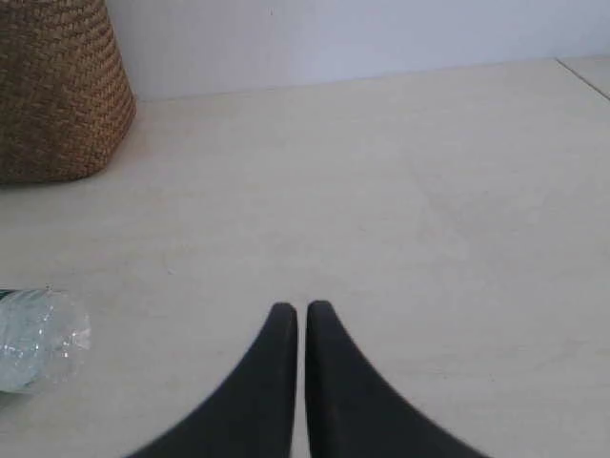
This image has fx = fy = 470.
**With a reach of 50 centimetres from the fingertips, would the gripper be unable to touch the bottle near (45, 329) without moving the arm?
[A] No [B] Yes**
[A]

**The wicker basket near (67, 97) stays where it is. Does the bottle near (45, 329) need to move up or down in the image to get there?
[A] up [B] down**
[A]

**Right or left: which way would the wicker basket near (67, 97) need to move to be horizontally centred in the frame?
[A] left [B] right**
[B]

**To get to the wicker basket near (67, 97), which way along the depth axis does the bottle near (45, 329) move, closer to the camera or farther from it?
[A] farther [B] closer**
[A]

